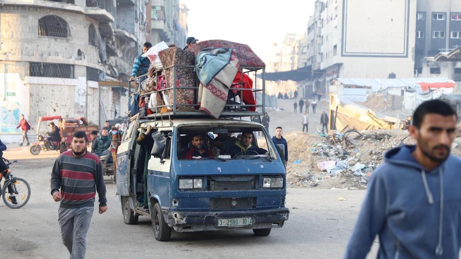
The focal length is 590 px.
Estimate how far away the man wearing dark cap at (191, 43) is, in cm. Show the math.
Endpoints: (183, 49), (198, 39)
Real size: about 33.6 cm
Size in pixels = sqrt((198 - 183)^2 + (49 - 39)^2) = 18 px
Distance = focal length * real size / size in pixels = 590 * 33.6 / 18 = 1101.3 cm
